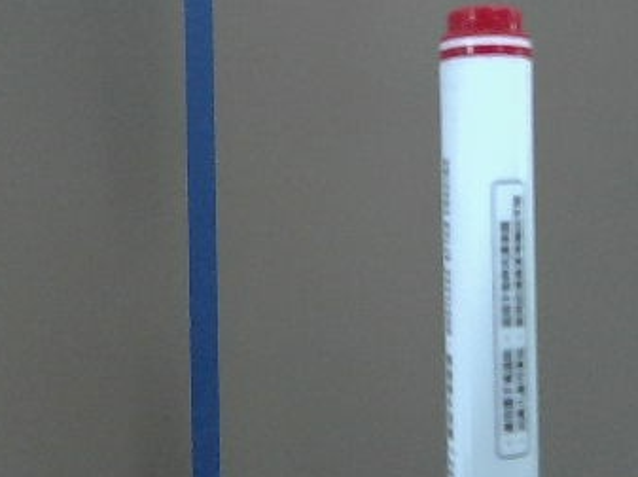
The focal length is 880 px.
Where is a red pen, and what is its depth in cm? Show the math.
Location: (489, 315)
Opposite edges: (446, 313), (537, 311)
Size in the image = √((537 − 446)² + (313 − 311)²) = 91 px
Real size ≈ 1.4 cm
Distance = focal length × real size ÷ size in the image = 880 × 1.4 ÷ 91 = 13.5 cm
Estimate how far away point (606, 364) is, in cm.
32.8
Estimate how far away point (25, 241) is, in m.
0.32
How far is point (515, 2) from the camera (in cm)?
32.7
